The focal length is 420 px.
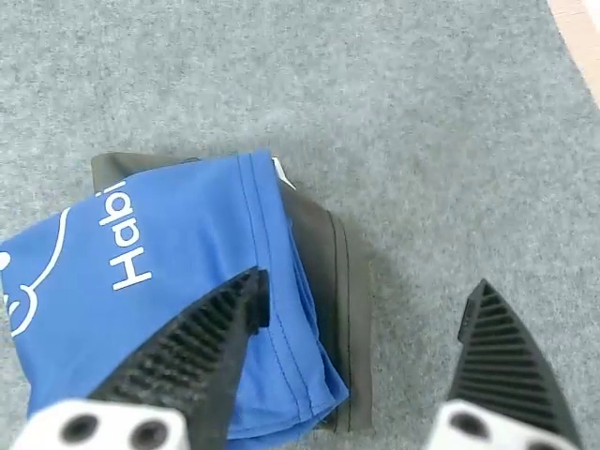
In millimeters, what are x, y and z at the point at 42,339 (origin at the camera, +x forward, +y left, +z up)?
(205, 121, -57)

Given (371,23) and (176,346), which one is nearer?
(176,346)

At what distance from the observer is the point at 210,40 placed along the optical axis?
1.042 feet

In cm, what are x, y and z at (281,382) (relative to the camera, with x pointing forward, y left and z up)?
(18.9, 0.6, -7.2)

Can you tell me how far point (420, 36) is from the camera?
1.080 feet

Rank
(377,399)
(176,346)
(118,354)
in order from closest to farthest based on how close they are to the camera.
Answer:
(176,346)
(118,354)
(377,399)

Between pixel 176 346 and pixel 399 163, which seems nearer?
pixel 176 346

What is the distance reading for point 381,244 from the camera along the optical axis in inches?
11.57

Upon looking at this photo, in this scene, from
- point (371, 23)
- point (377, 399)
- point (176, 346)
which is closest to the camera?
point (176, 346)

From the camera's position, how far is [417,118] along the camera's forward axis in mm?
315

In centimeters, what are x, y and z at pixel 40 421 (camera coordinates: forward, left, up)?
(7.2, 4.3, -3.4)

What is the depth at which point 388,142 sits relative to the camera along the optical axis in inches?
12.20

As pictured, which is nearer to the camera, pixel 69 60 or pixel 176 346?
pixel 176 346

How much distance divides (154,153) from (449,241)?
0.215 meters

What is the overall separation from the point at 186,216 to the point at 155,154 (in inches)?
4.11

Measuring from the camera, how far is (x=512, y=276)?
0.295 meters

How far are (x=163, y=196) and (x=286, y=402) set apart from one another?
0.115 m

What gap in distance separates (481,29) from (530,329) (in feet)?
0.746

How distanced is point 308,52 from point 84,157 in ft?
0.582

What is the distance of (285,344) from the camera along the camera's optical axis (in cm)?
19.2

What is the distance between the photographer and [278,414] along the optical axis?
188 millimetres

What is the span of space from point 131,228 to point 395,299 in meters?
0.173

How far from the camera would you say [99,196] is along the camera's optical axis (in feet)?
0.721
